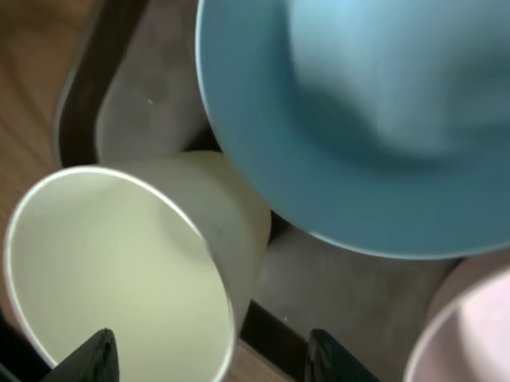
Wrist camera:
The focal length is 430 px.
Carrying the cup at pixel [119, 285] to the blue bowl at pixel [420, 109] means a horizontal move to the right in the frame.
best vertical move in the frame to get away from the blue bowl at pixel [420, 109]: down
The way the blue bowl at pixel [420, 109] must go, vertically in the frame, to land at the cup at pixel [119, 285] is down.
